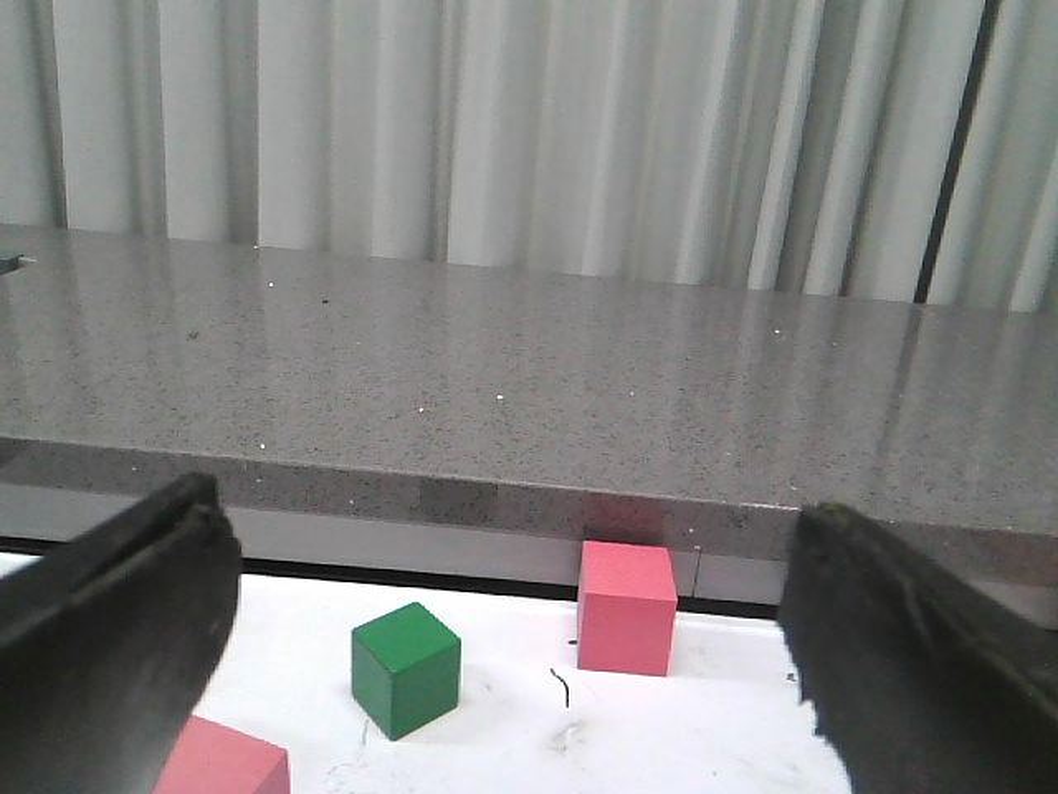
Imagine someone sliding the pink cube at pixel <625, 599> over to the green cube at pixel <405, 652>. Right or left, in the image?
[1] left
[2] right
[1] left
Does the pink cube at pixel <625, 599> measure less than 0.1 meters in width?
[1] No
[2] Yes
[2] Yes
Would a finger opening of 0.045 meters be too small for the green cube at pixel <405, 652>?
[1] Yes
[2] No
[1] Yes
